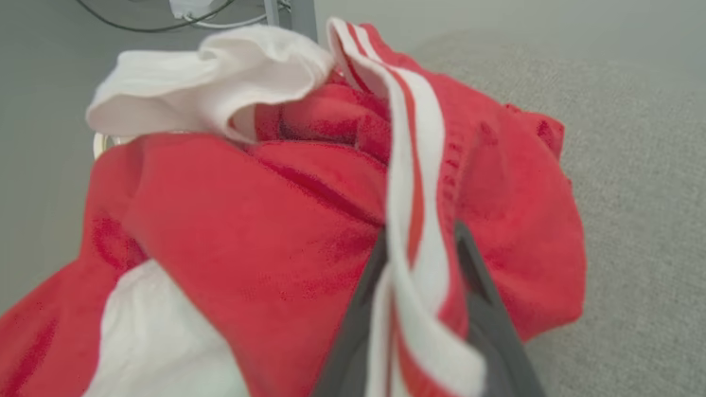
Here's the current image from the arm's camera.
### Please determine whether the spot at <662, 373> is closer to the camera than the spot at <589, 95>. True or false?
True.

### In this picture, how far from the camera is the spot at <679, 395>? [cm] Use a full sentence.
As far as I can tell, the spot at <679, 395> is 15.0 centimeters from the camera.

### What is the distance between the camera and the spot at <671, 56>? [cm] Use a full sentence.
The camera sees the spot at <671, 56> at a depth of 49.6 centimeters.

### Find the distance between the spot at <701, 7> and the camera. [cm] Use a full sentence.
Measured from the camera, the spot at <701, 7> is 45.0 centimeters away.

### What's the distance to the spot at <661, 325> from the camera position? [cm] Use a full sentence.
The spot at <661, 325> sits 17.1 centimeters from the camera.

